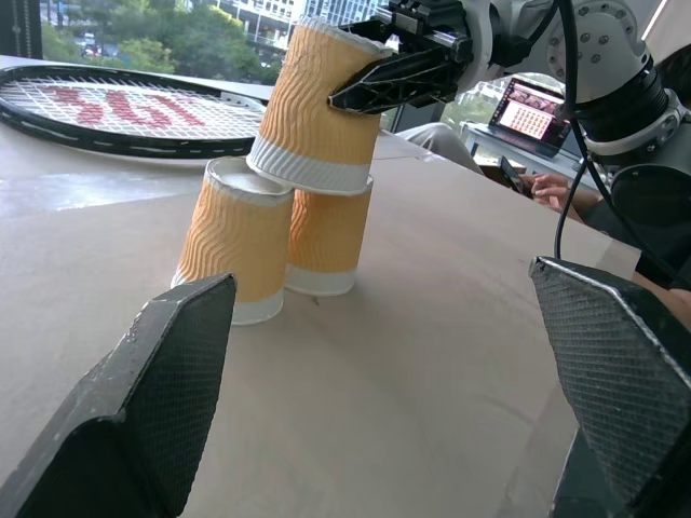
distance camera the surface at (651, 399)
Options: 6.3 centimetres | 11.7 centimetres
6.3 centimetres
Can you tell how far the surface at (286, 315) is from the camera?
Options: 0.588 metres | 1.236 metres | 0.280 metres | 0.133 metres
0.280 metres
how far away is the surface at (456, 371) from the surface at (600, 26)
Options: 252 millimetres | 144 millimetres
252 millimetres
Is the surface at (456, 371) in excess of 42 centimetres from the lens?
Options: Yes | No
No
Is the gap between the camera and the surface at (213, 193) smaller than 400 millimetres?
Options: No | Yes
Yes
